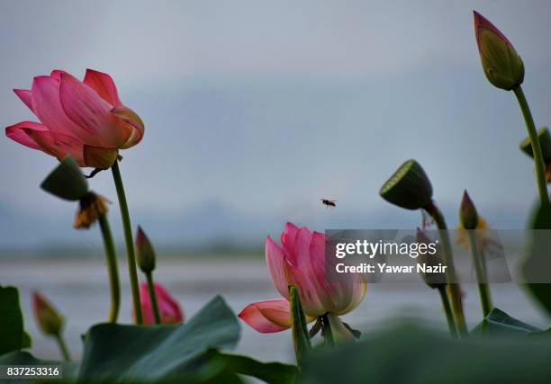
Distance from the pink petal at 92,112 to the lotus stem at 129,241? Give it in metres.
0.189m

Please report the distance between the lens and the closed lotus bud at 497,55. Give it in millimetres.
1452mm

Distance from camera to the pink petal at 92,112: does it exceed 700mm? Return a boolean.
True

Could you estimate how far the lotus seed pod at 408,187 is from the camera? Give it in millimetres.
1339mm

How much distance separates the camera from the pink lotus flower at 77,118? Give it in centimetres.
144.1cm

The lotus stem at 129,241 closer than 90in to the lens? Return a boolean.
True

